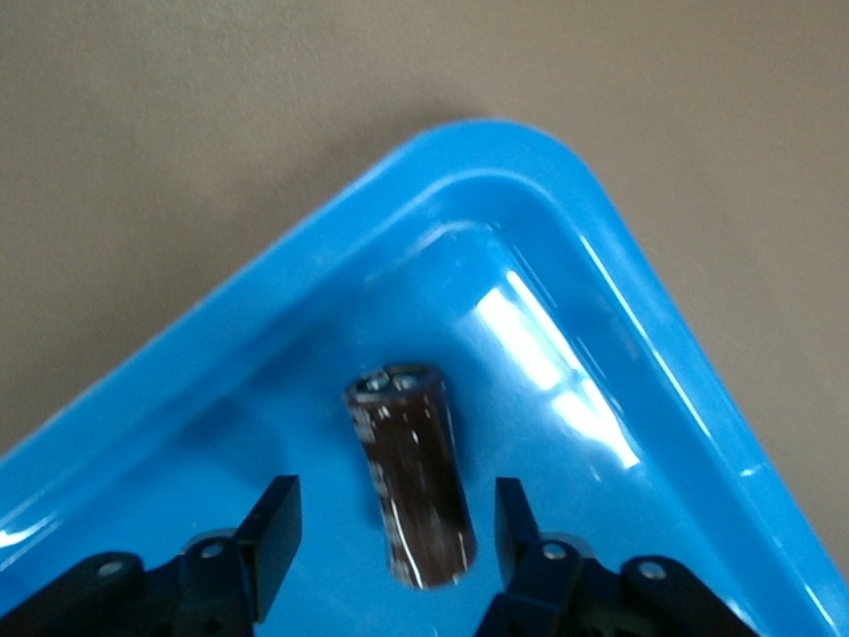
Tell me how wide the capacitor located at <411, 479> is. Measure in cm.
2.4 cm
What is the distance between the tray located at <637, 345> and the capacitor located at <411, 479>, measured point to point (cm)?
7.2 cm
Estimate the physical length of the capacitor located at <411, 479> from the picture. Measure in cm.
6.7 cm
